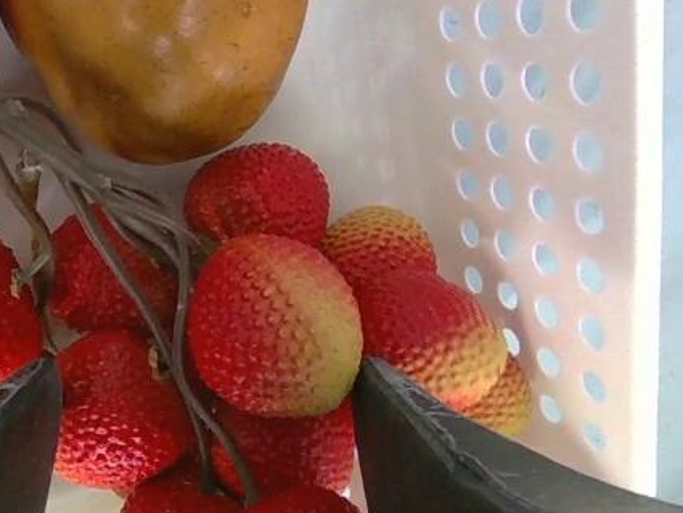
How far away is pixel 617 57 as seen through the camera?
0.494 ft

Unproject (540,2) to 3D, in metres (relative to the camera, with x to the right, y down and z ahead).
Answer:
(0.042, -0.055, 0.163)

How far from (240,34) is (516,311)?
10.9 centimetres

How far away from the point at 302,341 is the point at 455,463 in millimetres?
44

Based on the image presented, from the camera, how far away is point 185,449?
152 millimetres

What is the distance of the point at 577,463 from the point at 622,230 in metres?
0.069

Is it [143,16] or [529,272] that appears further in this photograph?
[529,272]

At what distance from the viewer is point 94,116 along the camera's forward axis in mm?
146

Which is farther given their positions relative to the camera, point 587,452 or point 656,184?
point 587,452

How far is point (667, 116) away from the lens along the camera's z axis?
0.265 m

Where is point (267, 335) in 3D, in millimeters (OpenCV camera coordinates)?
(-14, 15, 128)

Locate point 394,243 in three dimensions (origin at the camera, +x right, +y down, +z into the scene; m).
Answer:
(0.012, -0.003, 0.171)

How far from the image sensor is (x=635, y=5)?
0.473 feet

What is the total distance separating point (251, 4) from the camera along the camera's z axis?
14.2 cm

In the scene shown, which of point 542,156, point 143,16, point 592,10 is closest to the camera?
point 143,16

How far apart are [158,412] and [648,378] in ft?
0.369

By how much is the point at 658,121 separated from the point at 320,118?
90mm

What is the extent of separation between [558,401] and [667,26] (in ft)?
0.444

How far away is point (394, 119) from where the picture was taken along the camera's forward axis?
0.217 m

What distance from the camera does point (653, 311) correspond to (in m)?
0.166

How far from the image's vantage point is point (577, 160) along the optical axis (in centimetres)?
16.7

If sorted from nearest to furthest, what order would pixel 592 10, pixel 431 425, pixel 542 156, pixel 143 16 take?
pixel 431 425 → pixel 143 16 → pixel 592 10 → pixel 542 156

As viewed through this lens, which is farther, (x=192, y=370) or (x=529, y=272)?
(x=529, y=272)
